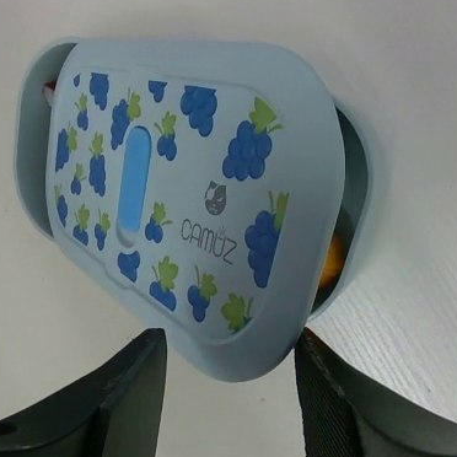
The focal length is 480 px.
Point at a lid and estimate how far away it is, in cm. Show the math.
Location: (194, 172)
Edge pixels: (182, 354), (204, 42)
Span in the image = sqrt((204 - 182)^2 + (354 - 42)^2) = 313 px
Actual span: about 10.0 cm
Distance = focal length * actual span / span in the image = 480 * 10.0 / 313 = 15.3 cm
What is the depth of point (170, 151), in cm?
16.0
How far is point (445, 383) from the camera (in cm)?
21.5
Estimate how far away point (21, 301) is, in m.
0.34
